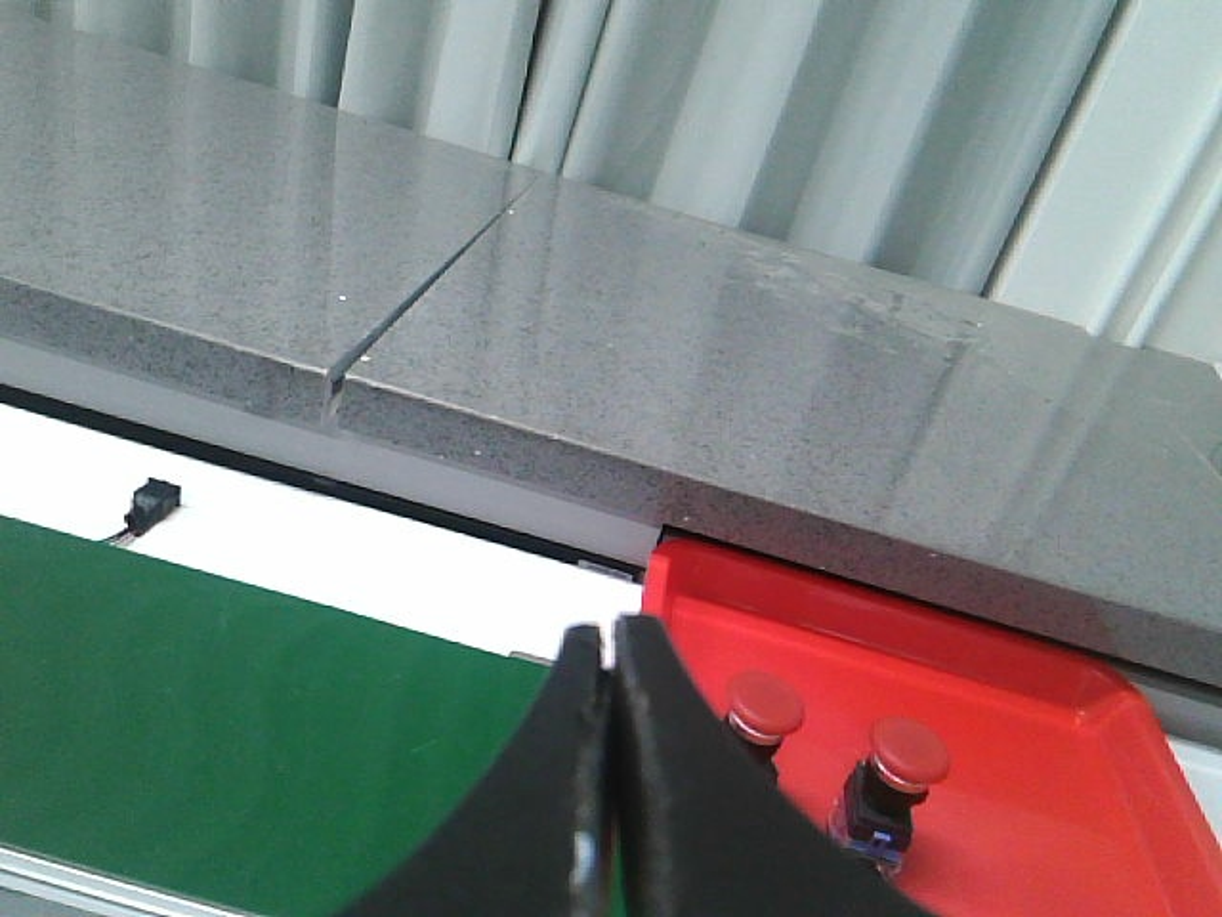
Q: teleop here, will the red button at pixel 766,705 fit between the pads at 5.3 cm open?
A. Yes
B. No
A: A
